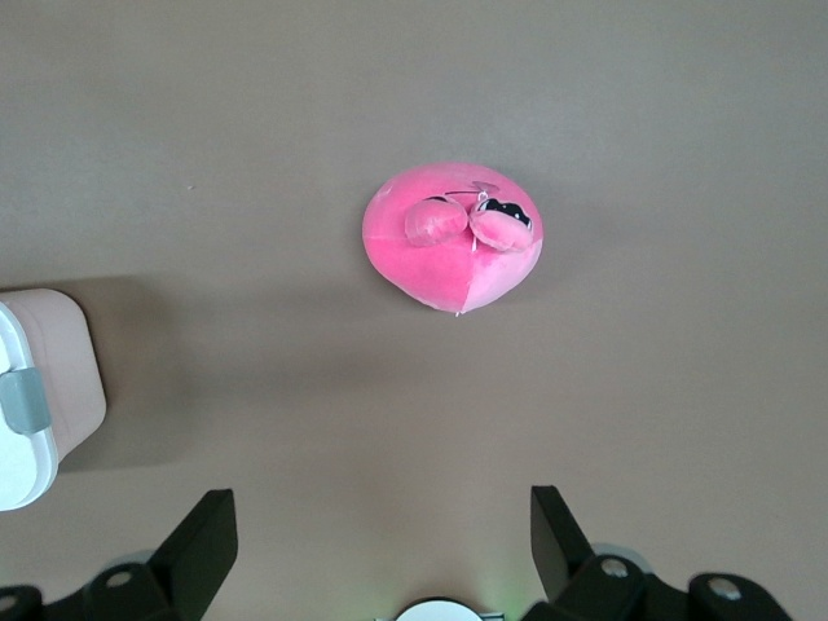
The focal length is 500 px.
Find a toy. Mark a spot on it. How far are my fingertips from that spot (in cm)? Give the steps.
Where the fingertips would meet: at (384, 494), depth: about 16.4 cm
Toy: at (453, 232), depth: about 41.5 cm
Forward = object depth - fingertip depth = 41.5 - 16.4 = 25.1 cm
Right of the fingertips: about 4.1 cm
Down from the fingertips: about -12.6 cm
Total distance = sqrt(forward^2 + right^2 + down^2) = sqrt(25.1^2 + 4.1^2 + (-12.6)^2) = 28.4 cm
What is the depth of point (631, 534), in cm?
68.6
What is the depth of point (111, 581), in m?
0.102
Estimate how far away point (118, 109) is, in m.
0.577
